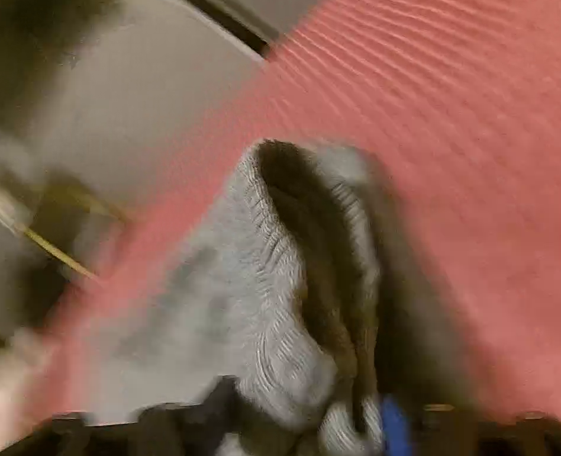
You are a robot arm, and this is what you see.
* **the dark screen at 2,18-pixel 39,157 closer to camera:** dark screen at 2,18
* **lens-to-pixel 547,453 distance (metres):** 0.06
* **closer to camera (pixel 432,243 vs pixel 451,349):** pixel 451,349
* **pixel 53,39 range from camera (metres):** 1.59
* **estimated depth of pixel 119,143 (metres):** 1.94
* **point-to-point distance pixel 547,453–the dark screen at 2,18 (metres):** 2.03
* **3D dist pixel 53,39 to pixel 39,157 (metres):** 0.59
